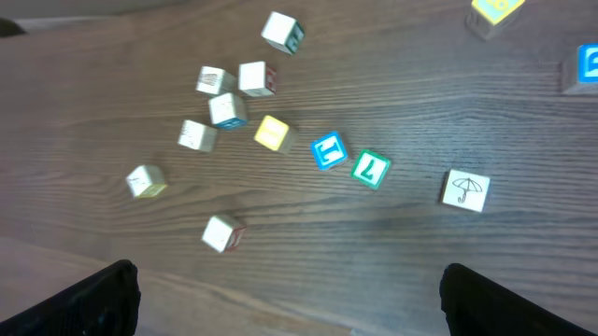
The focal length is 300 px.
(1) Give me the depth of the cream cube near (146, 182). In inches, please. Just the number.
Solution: 15.0
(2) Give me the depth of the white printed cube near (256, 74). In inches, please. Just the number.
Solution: 13.2
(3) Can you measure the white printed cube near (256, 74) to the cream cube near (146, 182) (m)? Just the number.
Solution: 0.195
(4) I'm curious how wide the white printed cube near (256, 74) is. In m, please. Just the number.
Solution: 0.041
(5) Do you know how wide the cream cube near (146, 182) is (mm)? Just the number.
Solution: 43
